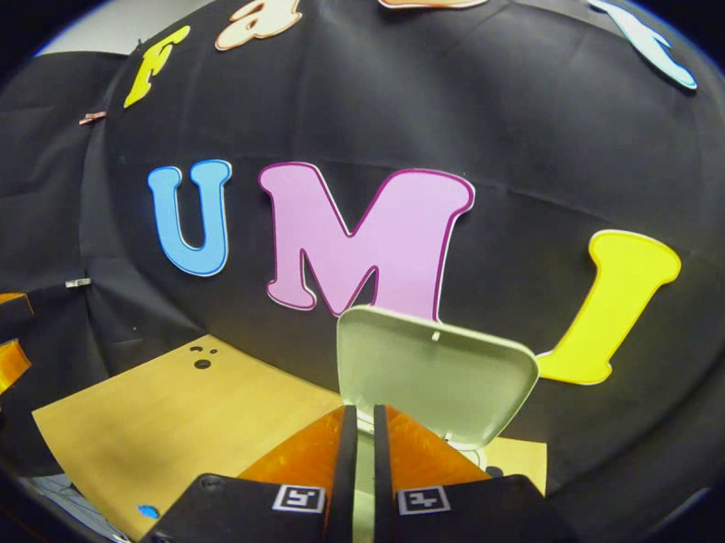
**Find the distance between the point at column 606, row 375 and the camera.**
0.330 m

**Need to know if the point at column 184, row 290 is further from the camera than the point at column 423, row 186.**
yep

**Can you tell how far the point at column 192, row 343 is from the camera?**
0.857 m

**How far is the point at column 417, row 461 from where the picture was taken?**
0.087 m

**How far is the point at column 606, row 375 from the point at column 417, row 461?**
0.458 m

**Depth of the point at column 613, row 361 from the viewer?**
0.316 m

**Please give distance of the point at column 192, row 343 from the point at column 558, row 304.**
1.007 m

**From where this photo was taken, how far away is the point at column 558, row 304?**
0.343 m

